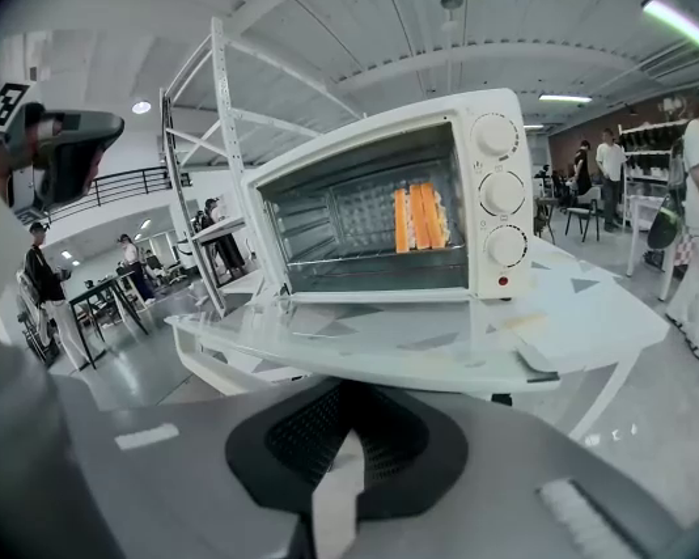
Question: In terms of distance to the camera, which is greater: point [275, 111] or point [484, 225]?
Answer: Point [275, 111]

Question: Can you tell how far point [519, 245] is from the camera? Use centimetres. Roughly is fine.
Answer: Approximately 18 cm

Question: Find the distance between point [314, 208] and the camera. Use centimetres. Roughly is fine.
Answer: Approximately 45 cm

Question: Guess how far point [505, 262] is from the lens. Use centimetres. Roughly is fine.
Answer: Approximately 20 cm

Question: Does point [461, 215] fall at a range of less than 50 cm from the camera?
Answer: Yes

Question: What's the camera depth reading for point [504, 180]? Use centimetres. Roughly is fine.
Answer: Approximately 16 cm

